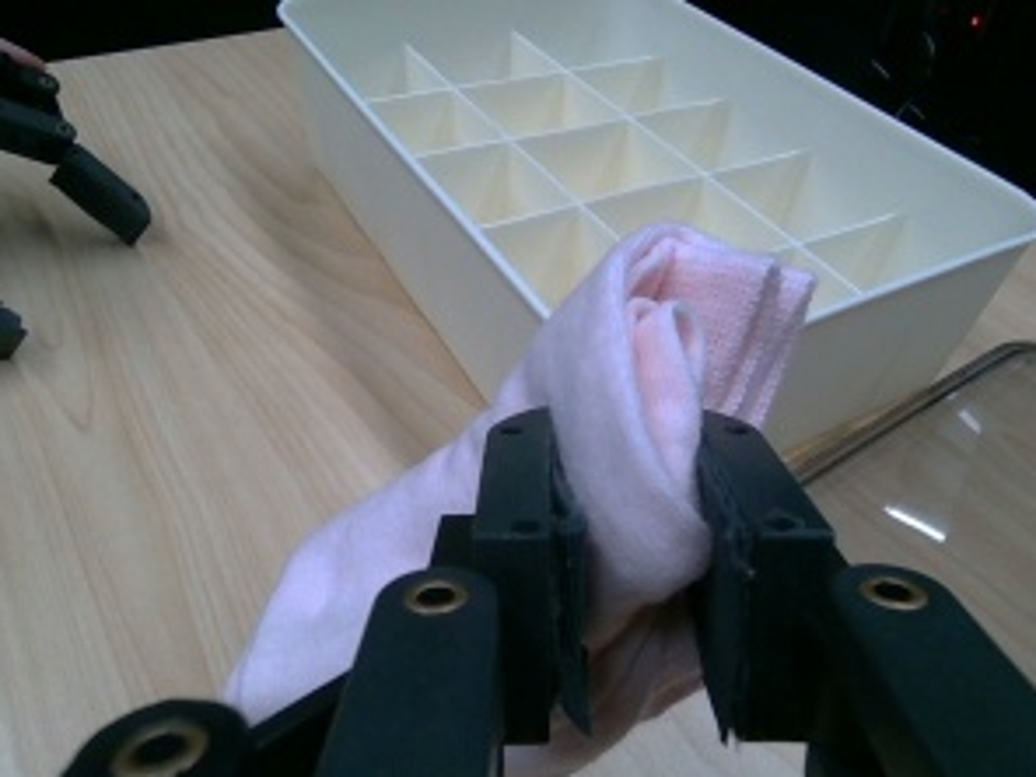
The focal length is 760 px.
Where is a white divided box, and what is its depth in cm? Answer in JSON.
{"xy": [456, 152], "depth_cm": 31.7}
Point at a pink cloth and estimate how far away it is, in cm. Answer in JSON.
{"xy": [659, 358], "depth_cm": 9.6}
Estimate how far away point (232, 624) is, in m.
0.218
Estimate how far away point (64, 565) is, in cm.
22.6
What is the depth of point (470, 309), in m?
0.255
